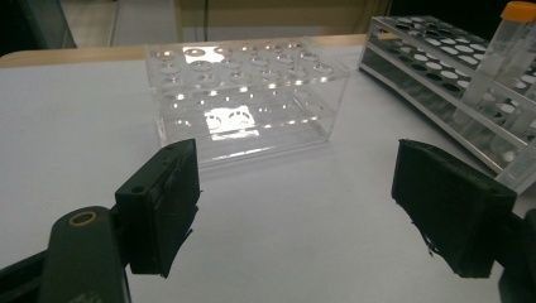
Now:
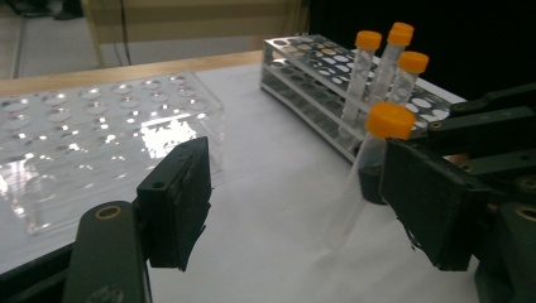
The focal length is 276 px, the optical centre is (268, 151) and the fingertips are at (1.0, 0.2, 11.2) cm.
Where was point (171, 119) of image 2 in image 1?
[296, 80]
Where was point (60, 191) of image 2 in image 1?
[191, 138]
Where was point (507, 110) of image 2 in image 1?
out of view
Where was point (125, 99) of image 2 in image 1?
[252, 58]
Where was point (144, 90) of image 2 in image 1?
[269, 52]
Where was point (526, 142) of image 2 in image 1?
out of view
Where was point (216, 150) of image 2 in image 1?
[328, 119]
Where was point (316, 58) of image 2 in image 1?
[432, 38]
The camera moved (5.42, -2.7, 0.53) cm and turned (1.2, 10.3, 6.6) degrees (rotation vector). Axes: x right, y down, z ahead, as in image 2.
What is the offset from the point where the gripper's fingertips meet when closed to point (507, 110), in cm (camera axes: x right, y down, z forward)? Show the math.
In image 1: out of view, so can't triangulate
Depth ~ 14.7 cm
Right of the camera ~ 12.9 cm
Down from the camera ~ -2.2 cm
Offset = (right, down, depth) - fingertips = (12.9, -2.2, 14.7) - (1.0, 0.2, 11.2) = (11.9, -2.4, 3.5) cm
Would the fingertips close on that exact spot? no
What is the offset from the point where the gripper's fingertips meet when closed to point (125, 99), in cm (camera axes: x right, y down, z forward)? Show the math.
In image 1: (252, 58)
Lens distortion: small
Without the rotation = (252, 58) rotated by (-1.2, -10.3, -6.6) degrees = (191, 67)
Shift in x = 191 - 125 = 66 px
Pixels from centre = 191 - 268 = -77 px
Depth = (focal length * move right - pixels from centre * move ahead) / shift = (276 * 5.42 - (-77) * 0.53) / 66 = (1495.92 - (-40.81)) / 66 = 1536.73 / 66 = 23.3 cm
Right of the camera = (x - centre x) * depth / focal length = (125 - 268) * 23.3 / 276 = -12.1 cm
Down from the camera = (y - centre y) * depth / focal length = (99 - 151) * 23.3 / 276 = -4.4 cm
Offset = (right, down, depth) - fingertips = (-12.1, -4.4, 23.3) - (1.0, 0.2, 11.2) = (-13.1, -4.6, 12.1) cm
Would the fingertips close on that exact spot? no
